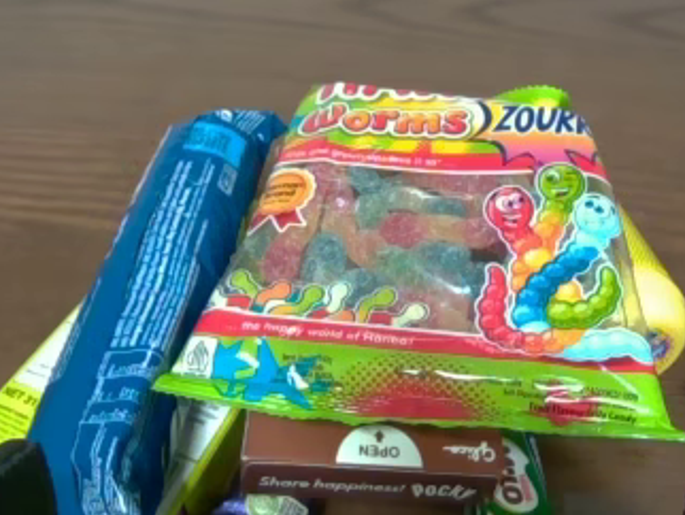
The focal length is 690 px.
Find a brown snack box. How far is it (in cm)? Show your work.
Location: (309, 458)
Endpoints: (244, 453), (503, 469)
Size in the image = sqrt((503 - 244)^2 + (469 - 453)^2) = 259 px
True size ≈ 7.3 cm
Distance = focal length * true size / size in the image = 690 * 7.3 / 259 = 19.4 cm
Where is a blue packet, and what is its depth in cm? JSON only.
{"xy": [101, 422], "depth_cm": 18.2}
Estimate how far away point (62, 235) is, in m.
0.327
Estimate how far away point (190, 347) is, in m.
0.201
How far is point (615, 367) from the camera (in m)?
0.186
